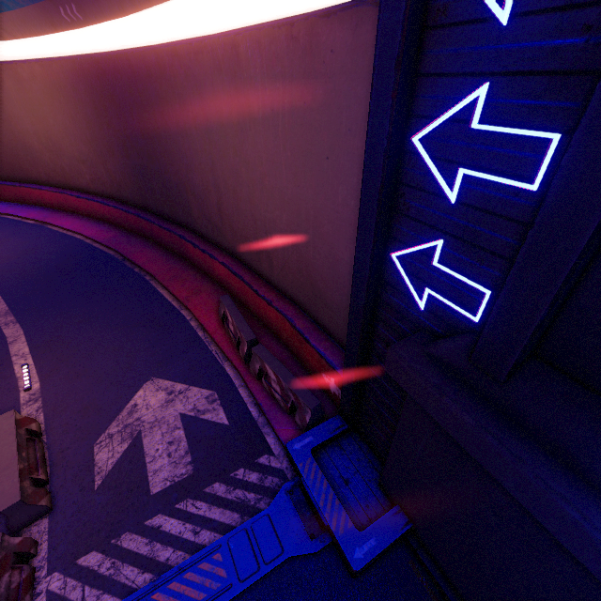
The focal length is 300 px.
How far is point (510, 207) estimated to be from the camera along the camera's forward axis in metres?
2.72

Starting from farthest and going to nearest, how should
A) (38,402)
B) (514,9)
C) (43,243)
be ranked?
(43,243) → (38,402) → (514,9)

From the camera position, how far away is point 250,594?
5.06 m

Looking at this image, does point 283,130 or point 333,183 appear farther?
point 283,130

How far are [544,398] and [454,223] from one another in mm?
1931

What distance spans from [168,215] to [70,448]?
10.5 metres

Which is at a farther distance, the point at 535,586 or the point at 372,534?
the point at 372,534

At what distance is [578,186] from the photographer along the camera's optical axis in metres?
2.09

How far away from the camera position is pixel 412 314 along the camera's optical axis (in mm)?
4254

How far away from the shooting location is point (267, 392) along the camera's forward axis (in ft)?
26.7

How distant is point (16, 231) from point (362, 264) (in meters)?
22.0

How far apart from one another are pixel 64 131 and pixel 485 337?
21.8 metres

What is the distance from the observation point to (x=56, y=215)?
748 inches

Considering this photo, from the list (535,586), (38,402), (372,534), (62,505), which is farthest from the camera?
(38,402)

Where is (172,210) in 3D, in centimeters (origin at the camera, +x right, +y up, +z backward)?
(-591, 414, -1386)

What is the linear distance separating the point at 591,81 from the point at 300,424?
713cm

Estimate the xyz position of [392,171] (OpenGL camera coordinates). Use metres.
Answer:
(1.12, 1.57, -3.65)

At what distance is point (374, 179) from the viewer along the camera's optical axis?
378 centimetres

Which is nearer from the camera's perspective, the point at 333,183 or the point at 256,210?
the point at 333,183

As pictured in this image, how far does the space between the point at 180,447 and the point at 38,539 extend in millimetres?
2795

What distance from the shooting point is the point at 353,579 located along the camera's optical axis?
5.19 metres

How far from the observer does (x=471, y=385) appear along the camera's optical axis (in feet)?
10.8

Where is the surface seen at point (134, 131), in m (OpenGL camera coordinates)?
(-7.01, 7.13, -12.71)
